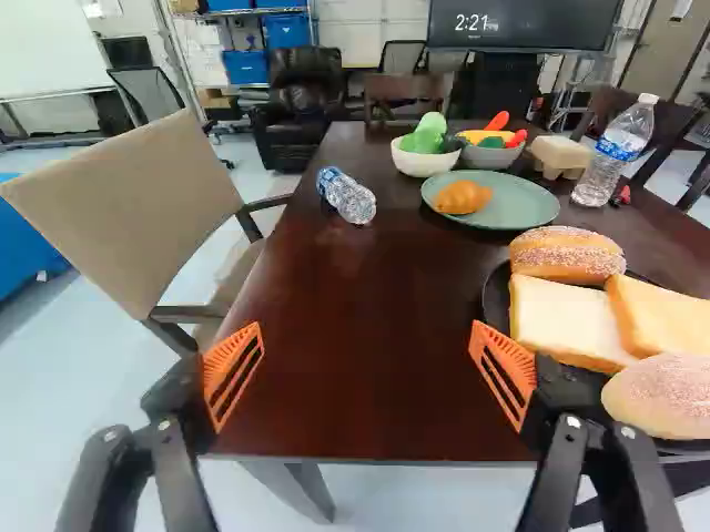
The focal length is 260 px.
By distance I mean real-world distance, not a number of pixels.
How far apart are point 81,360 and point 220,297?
94.3 centimetres

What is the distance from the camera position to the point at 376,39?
10.202ft

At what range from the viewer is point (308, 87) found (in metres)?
2.47

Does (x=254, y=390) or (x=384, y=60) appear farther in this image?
(x=384, y=60)

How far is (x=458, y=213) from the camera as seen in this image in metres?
0.46

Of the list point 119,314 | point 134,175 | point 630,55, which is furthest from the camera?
point 630,55

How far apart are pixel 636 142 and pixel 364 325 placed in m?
0.55

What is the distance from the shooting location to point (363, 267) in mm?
375

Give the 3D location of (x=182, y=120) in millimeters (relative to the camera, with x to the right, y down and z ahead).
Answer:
(-409, -347, 584)

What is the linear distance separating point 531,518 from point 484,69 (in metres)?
3.52

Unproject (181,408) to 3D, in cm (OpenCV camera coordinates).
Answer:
(-7.2, 5.2, 10.2)

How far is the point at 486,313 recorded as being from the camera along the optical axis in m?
0.29

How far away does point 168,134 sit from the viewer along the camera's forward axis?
0.55 m

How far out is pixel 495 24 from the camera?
97.31 inches

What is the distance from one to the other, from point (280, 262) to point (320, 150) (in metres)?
0.54

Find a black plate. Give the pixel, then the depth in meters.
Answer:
(495, 299), 0.320 meters

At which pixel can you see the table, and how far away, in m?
(372, 299), 0.327 m

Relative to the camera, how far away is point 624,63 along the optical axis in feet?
10.67

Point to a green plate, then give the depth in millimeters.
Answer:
(523, 204), 512 millimeters

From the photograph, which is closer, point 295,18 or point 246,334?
point 246,334

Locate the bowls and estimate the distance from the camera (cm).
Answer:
(422, 163), 58.6 cm
